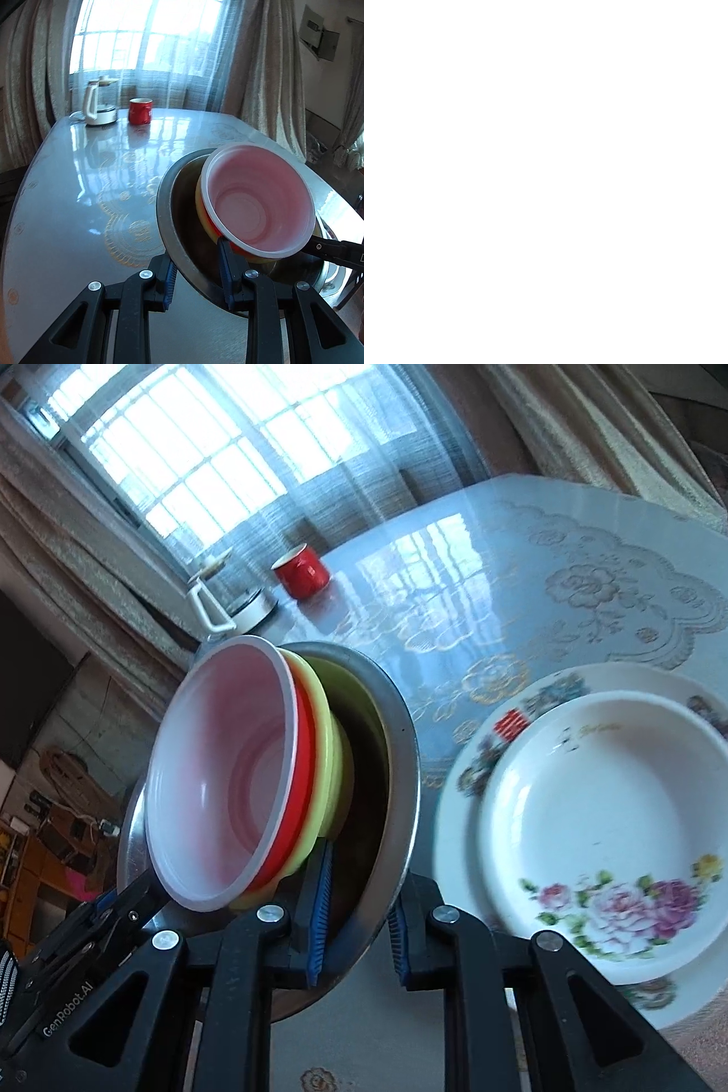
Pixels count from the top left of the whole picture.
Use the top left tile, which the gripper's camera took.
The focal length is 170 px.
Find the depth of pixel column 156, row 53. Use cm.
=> 93.3 cm
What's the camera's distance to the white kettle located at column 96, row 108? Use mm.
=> 488 mm
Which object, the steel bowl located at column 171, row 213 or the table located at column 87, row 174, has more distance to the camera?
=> The table
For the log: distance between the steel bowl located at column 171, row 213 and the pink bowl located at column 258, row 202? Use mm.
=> 107 mm
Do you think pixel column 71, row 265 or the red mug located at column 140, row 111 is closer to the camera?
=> Pixel column 71, row 265
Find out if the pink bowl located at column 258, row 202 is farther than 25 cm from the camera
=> No
